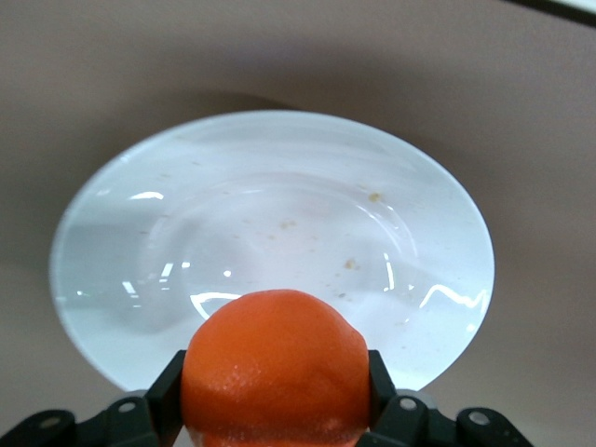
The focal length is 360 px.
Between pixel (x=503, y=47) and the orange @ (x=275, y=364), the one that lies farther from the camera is pixel (x=503, y=47).
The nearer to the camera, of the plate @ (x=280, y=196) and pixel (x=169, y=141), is pixel (x=169, y=141).
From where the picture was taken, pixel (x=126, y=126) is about 0.17 m away.
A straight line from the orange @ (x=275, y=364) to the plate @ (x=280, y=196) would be 0.09 m long.
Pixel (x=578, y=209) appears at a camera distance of 0.20 m.
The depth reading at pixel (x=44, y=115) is 0.16 m.
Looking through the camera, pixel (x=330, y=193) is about 0.18 m away.
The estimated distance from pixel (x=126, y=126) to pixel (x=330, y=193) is 0.10 m.
